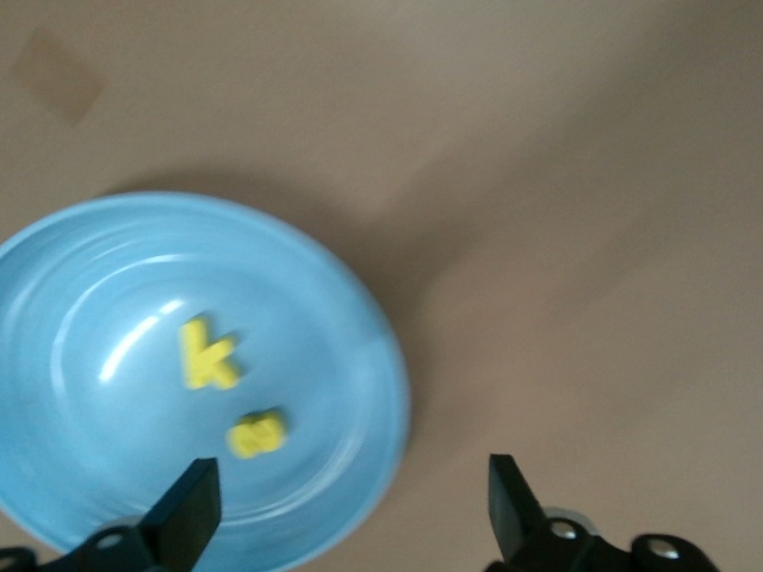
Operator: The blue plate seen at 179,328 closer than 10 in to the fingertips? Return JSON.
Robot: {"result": true}
